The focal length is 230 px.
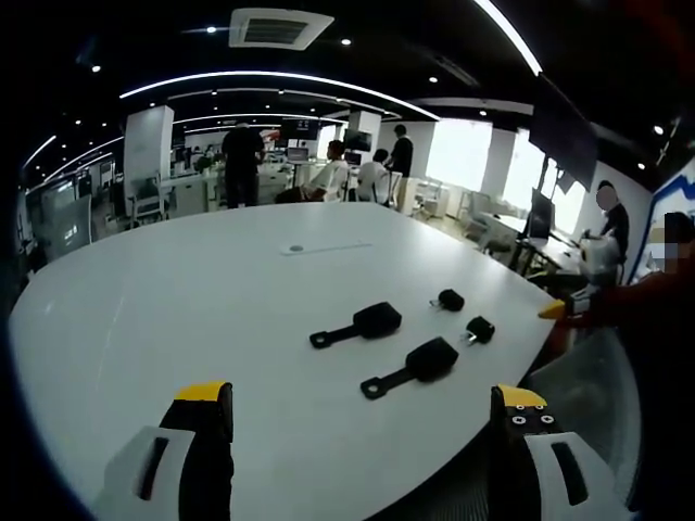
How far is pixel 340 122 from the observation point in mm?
5395

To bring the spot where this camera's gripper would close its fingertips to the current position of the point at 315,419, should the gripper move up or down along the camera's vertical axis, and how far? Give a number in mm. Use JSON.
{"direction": "down", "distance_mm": 115}

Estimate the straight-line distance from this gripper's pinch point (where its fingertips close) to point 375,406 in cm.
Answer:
18.5

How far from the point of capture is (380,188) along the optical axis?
3.04 meters

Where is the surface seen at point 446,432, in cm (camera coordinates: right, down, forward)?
(11.4, 20.1, 23.0)

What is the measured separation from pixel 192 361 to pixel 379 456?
290mm

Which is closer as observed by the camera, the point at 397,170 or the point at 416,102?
the point at 397,170

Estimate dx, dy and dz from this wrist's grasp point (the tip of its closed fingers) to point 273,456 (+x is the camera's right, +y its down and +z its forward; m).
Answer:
(-0.097, 0.140, 0.066)

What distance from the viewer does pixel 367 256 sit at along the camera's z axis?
25.78 inches

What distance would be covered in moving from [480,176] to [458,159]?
2.168ft

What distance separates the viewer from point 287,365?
0.30m

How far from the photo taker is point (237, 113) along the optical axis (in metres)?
4.49

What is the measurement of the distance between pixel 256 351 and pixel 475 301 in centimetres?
49.4

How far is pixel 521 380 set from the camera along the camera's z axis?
30.6cm

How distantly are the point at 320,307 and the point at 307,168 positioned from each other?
3.36m

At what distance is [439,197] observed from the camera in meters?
3.76

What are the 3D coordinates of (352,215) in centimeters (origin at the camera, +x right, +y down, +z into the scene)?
(-2.9, -28.1, 103.7)

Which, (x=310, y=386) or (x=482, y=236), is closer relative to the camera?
(x=310, y=386)

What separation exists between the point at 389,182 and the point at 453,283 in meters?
2.81

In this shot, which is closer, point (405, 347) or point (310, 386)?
point (310, 386)

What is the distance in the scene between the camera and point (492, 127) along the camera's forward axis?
10.488ft

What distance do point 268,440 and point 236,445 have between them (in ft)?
0.14

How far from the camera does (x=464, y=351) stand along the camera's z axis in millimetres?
367

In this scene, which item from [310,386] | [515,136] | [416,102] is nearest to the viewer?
[310,386]

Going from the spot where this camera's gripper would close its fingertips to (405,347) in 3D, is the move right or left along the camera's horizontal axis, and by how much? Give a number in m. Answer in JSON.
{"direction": "right", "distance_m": 0.075}

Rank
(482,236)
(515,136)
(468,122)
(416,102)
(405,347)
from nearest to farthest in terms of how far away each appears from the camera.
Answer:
1. (405,347)
2. (482,236)
3. (515,136)
4. (468,122)
5. (416,102)

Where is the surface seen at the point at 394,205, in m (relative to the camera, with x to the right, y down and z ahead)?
(0.565, -1.101, 3.440)
